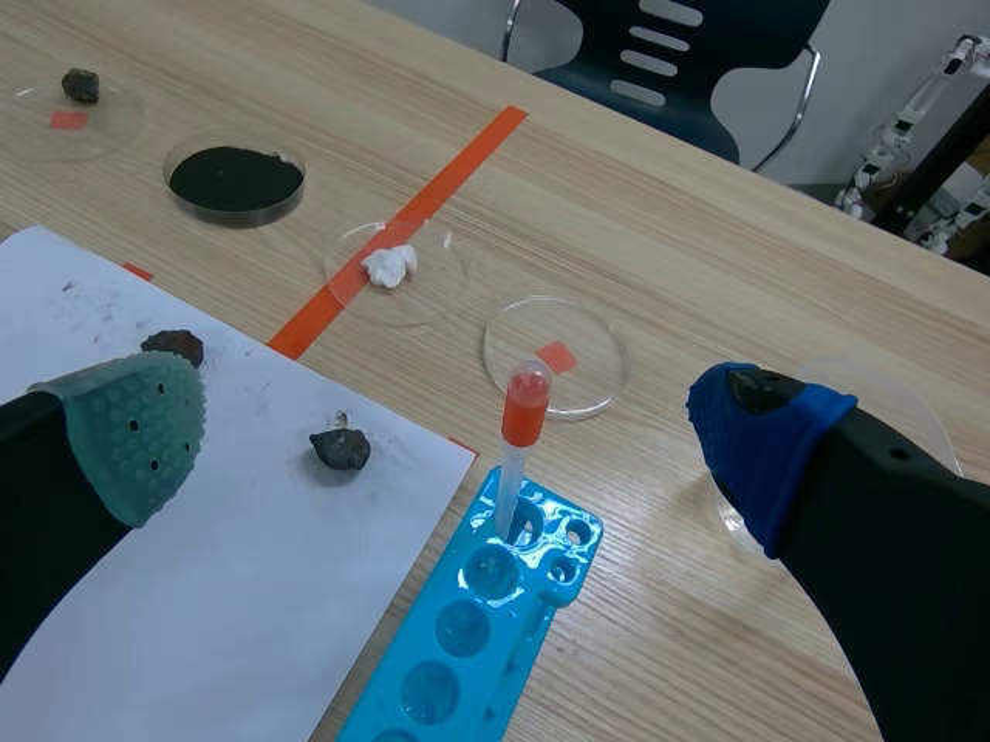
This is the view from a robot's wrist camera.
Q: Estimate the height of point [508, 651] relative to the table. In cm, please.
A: Approx. 7.1 cm.
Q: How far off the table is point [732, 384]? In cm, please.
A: Approx. 21.5 cm.
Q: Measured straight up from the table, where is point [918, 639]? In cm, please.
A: Approx. 22.8 cm.
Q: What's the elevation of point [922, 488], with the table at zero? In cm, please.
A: Approx. 23.8 cm.
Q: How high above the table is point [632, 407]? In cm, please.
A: Approx. 0.0 cm.
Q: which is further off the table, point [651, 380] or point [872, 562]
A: Point [872, 562].
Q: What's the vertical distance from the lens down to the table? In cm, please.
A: Approx. 29.1 cm.
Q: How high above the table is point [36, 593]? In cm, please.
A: Approx. 19.9 cm.
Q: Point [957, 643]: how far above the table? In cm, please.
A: Approx. 23.3 cm.
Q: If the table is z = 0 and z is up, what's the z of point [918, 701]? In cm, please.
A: Approx. 22.4 cm.
